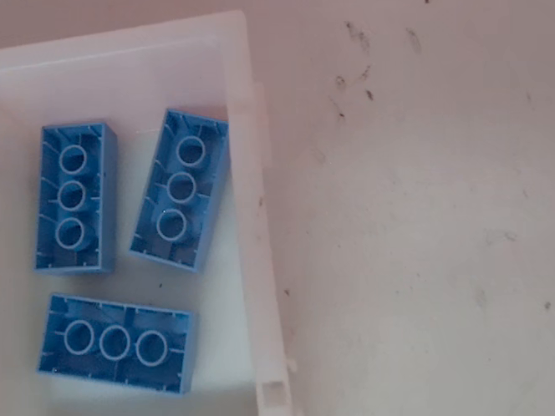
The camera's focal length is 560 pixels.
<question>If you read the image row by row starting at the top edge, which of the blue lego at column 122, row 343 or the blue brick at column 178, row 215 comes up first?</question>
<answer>the blue brick</answer>
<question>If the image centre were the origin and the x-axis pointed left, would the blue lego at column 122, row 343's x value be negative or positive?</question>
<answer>positive</answer>
